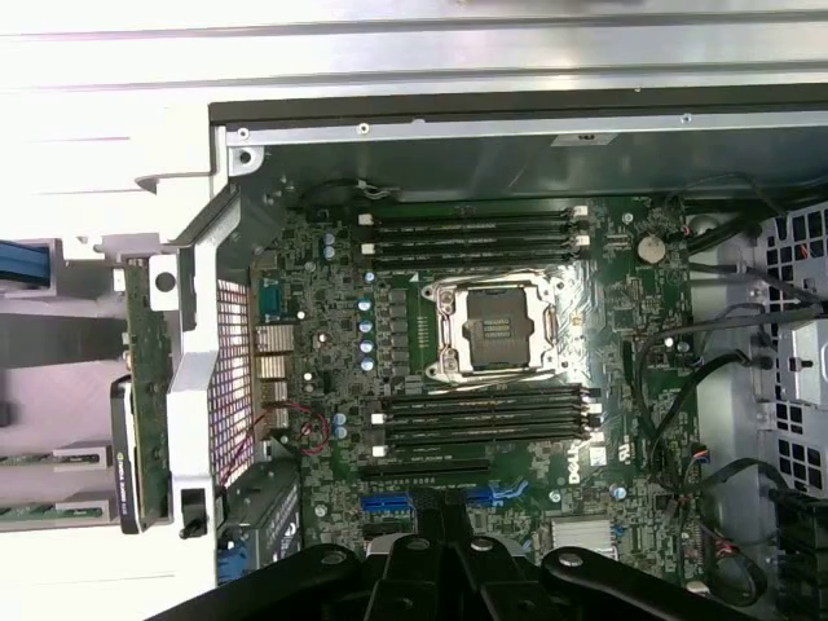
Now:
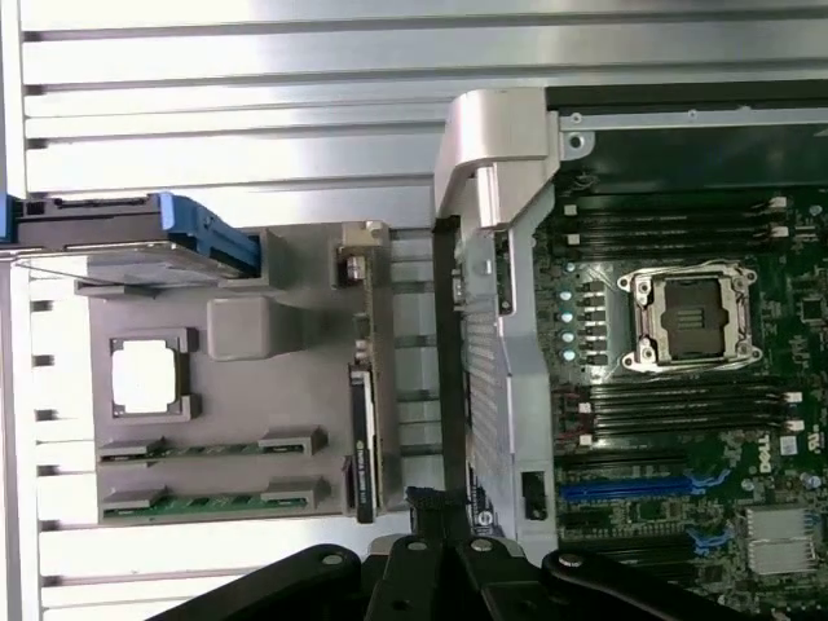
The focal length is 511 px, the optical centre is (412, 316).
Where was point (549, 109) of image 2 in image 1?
[214, 124]
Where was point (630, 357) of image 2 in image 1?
[434, 367]
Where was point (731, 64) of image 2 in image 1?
[552, 70]
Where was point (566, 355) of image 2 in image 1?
[364, 365]
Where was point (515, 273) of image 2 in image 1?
[198, 289]
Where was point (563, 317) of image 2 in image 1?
[362, 327]
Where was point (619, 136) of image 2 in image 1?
[301, 150]
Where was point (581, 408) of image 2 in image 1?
[373, 419]
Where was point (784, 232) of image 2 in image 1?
[586, 240]
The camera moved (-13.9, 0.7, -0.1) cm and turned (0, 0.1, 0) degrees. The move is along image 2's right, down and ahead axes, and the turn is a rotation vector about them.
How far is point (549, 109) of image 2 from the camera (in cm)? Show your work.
Same point in image 1: (214, 124)
Lens distortion: small
Without the rotation = (214, 124) rotated by (0, -0.1, 0) degrees = (213, 124)
Parallax in x = 213 - 549 = -336 px
Pixels from centre = 213 - 412 = -199 px
Depth = (focal length * move right - pixels from centre * move ahead) / parallax = (511 * (-13.9) - (-199) * (-0.1)) / (-336) = (-7102.9 - 19.9) / (-336) = -7122.8 / (-336) = 21.2 cm
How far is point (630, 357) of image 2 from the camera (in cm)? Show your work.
Same point in image 1: (434, 367)
Lens distortion: small
Without the rotation = (434, 367) rotated by (0, -0.1, 0) degrees = (433, 367)
Parallax in x = 433 - 630 = -197 px
Pixels from centre = 433 - 412 = 21 px
Depth = (focal length * move right - pixels from centre * move ahead) / parallax = (511 * (-13.9) - 21 * (-0.1)) / (-197) = (-7102.9 - (-2.1)) / (-197) = -7100.8 / (-197) = 36.0 cm
